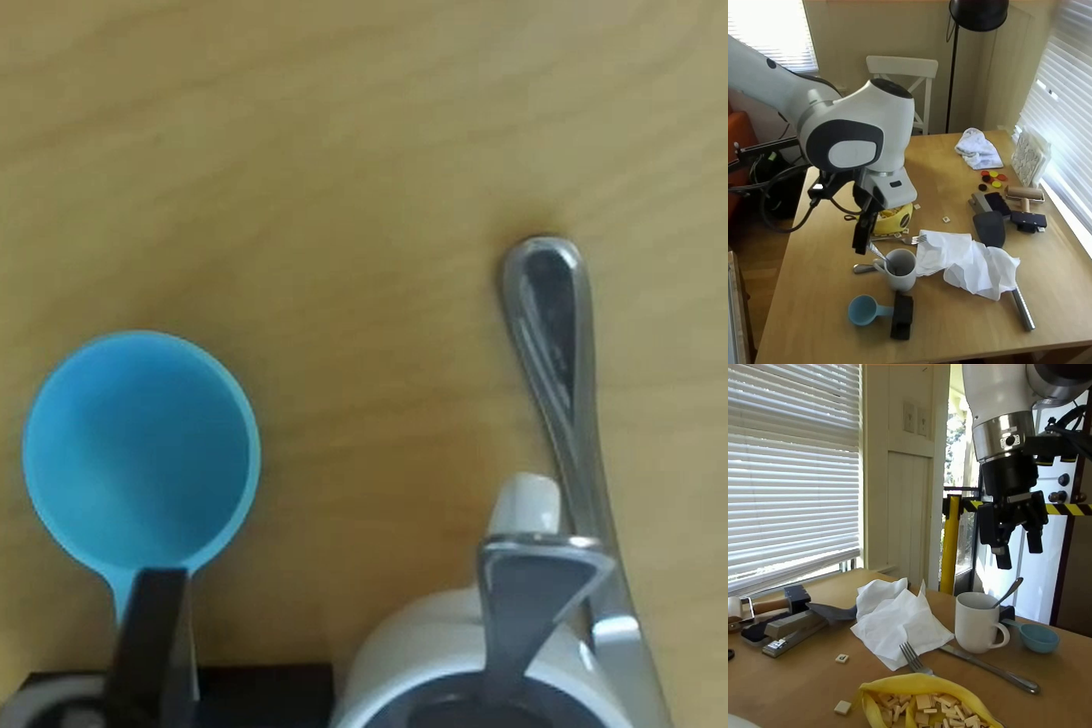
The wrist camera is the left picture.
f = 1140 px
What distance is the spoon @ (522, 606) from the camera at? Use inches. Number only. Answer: 8.7
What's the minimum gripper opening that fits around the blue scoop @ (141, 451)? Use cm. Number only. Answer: 7.3
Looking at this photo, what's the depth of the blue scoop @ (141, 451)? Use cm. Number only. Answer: 36.6
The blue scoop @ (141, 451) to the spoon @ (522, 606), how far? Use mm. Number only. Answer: 175
